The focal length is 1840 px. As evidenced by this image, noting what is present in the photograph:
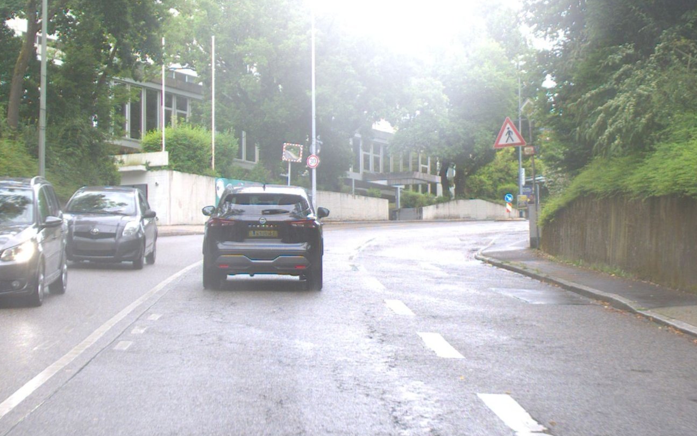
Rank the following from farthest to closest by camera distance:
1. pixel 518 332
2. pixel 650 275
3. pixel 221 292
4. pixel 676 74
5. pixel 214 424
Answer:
1. pixel 650 275
2. pixel 676 74
3. pixel 221 292
4. pixel 518 332
5. pixel 214 424

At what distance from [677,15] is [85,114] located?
3135 cm

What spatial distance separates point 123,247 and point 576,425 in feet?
73.9

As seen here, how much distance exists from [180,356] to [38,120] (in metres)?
43.4

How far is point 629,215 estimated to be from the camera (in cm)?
3339

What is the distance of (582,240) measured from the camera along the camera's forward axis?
39.4 m

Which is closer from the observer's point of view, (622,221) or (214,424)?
(214,424)

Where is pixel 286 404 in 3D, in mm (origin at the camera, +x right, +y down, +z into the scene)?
(-432, 1283, 12772)

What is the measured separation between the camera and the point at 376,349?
687 inches

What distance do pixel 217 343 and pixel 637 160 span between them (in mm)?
16389

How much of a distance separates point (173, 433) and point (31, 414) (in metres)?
1.16

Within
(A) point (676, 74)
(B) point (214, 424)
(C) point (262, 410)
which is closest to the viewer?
(B) point (214, 424)

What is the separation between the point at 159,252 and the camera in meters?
34.1

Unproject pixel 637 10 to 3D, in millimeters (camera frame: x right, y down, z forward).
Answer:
(4994, -3566, 32066)

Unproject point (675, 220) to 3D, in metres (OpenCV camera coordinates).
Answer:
(5.21, 0.04, 29.51)

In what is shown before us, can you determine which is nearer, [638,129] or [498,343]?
[498,343]

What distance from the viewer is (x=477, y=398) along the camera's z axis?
44.0 ft

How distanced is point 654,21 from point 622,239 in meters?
4.19

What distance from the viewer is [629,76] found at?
104 ft

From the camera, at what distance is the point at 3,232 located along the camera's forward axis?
76.2 feet

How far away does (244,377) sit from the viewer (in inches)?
577

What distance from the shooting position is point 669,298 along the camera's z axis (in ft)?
82.5

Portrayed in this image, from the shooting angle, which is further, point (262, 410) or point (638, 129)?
point (638, 129)
